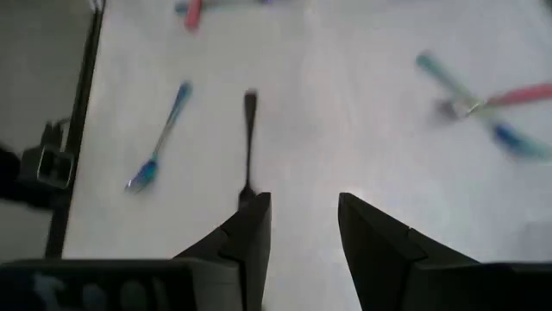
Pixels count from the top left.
distance from camera to point (528, 69)? Use millimetres.
Answer:
406 millimeters.
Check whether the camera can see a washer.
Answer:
Nope.
Point to the black fork, then give the depth in millimetres. If it isn't there, say "None".
Answer:
(248, 148), 380 millimeters
Who's farther from the camera here, point (473, 244) or point (498, 119)?
Answer:
Point (498, 119).
